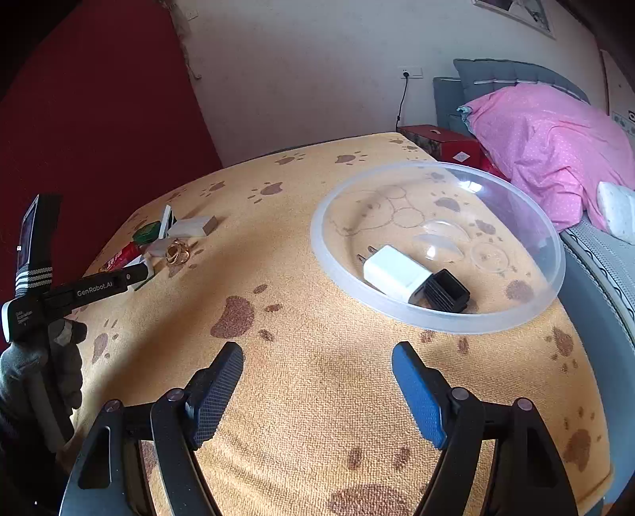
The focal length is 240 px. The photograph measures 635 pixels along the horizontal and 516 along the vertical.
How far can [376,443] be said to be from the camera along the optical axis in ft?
0.353

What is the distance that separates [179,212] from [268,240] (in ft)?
0.890

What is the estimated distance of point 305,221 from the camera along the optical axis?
26.7cm

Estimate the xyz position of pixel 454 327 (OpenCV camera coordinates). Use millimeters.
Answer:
(69, 24, 110)

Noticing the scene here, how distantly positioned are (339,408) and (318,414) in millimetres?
12

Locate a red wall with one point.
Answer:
(99, 119)

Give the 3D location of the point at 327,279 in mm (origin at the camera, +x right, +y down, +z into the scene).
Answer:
(7, -1, 199)

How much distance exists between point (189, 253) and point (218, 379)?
247mm

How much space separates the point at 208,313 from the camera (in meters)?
0.201

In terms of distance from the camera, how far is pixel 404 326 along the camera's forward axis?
155 millimetres

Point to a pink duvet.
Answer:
(548,147)

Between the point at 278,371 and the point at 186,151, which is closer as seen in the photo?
the point at 278,371

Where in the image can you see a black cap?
(443,296)

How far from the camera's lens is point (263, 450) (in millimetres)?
115

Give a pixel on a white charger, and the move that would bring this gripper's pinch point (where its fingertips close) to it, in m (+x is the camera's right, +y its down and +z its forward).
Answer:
(395, 274), offset (0.050, -0.040, 0.028)

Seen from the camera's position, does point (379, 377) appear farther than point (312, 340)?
No

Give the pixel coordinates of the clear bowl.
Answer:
(437, 318)

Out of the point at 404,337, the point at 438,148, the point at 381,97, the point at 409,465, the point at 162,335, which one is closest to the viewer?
the point at 409,465

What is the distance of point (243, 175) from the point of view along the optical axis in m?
0.444

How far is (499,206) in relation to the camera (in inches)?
8.15

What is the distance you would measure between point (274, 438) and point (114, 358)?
0.670 feet

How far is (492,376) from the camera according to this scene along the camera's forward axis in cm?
11.3
